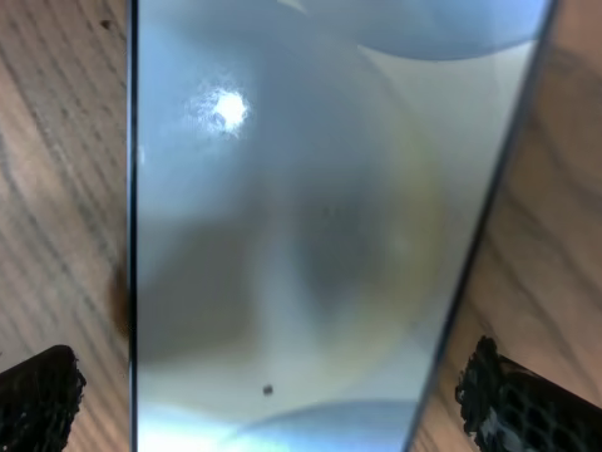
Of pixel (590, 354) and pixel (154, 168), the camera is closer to pixel (154, 168).
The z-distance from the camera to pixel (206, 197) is 3.3 in.
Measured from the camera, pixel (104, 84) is 3.3 in away.
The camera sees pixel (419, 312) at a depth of 3.8 in.
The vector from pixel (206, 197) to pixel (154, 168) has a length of 0.5 in.
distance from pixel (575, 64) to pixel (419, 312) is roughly 2.4 in
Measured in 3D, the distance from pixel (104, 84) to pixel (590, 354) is 5.4 in.
